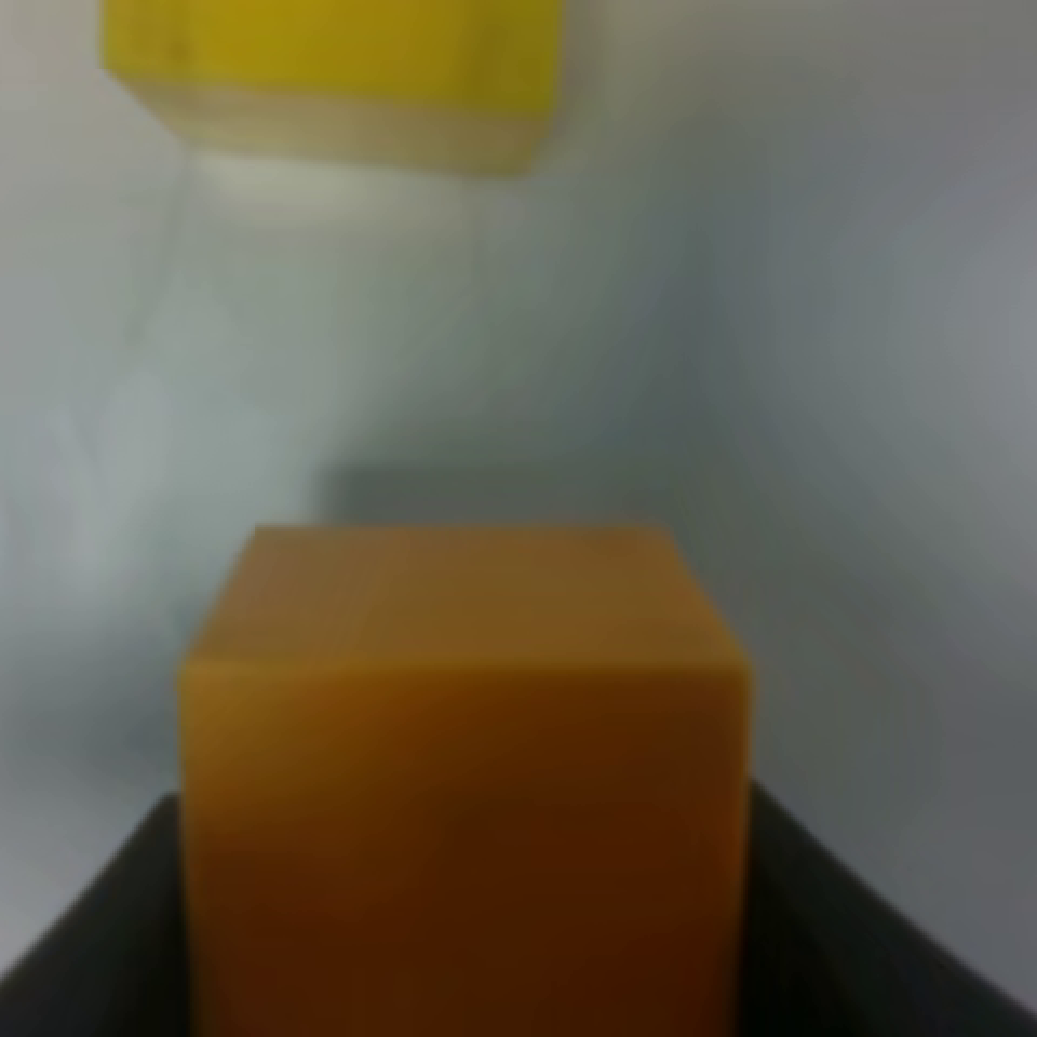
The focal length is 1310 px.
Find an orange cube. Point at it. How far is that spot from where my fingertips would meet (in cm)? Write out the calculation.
Where the fingertips would meet: pixel (425, 848), depth ≈ 12.0 cm
Orange cube: pixel (463, 780), depth ≈ 10.0 cm
Forward = object depth - fingertip depth = 10.0 - 12.0 = -2.0 cm
Right of the fingertips ≈ 0.2 cm
Down from the fingertips ≈ -1.0 cm
Total distance = √(forward² + right² + down²) = √((-2.0)² + 0.2² + (-1.0)²) = 2.2 cm
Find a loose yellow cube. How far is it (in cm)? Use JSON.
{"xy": [333, 74], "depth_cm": 11.8}
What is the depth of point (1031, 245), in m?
0.15
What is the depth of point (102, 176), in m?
0.16
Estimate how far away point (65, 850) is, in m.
0.17
